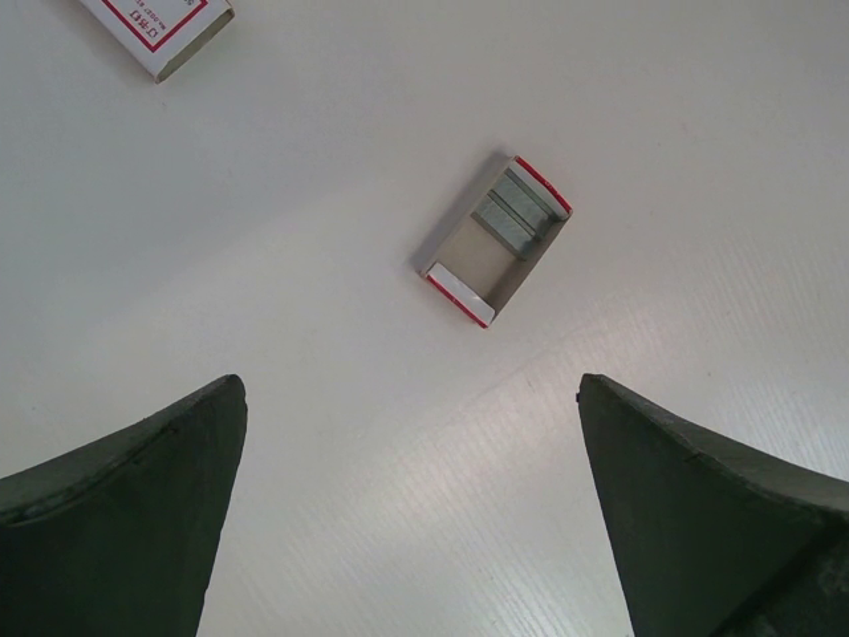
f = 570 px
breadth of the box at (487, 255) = 39 mm
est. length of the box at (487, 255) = 69 mm
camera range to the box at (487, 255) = 258 mm
